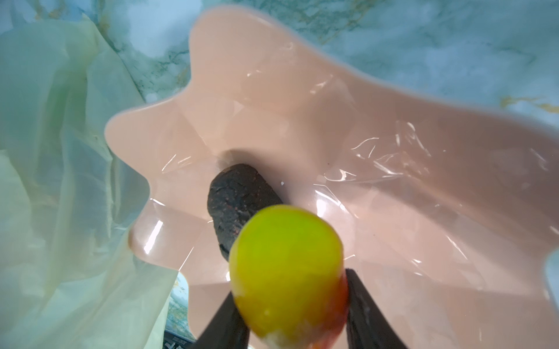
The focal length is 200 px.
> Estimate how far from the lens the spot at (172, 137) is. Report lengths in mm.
The spot at (172, 137) sits about 118 millimetres away.
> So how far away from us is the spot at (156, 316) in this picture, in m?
Somewhere near 0.198 metres.
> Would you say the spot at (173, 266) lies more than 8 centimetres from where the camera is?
Yes.
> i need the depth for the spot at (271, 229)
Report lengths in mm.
About 76 millimetres.
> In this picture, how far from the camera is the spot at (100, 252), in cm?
Looks like 15.1 centimetres.
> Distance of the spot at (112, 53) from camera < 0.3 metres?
Yes.
